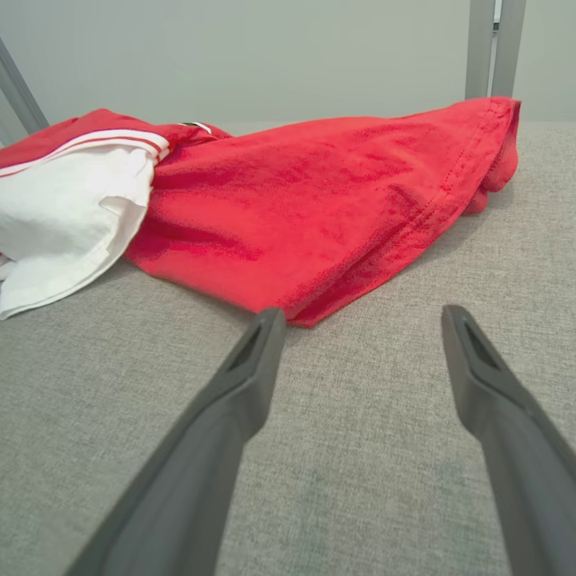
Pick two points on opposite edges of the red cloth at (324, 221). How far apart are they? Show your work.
Actual size ≈ 22.4 cm
Edge pixels: (128, 248), (486, 200)
Size in the image = √((486 - 128)² + (248 - 200)²) = 361 px
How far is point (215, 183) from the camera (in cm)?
24.1
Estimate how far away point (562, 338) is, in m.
0.17
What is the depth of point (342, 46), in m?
0.65
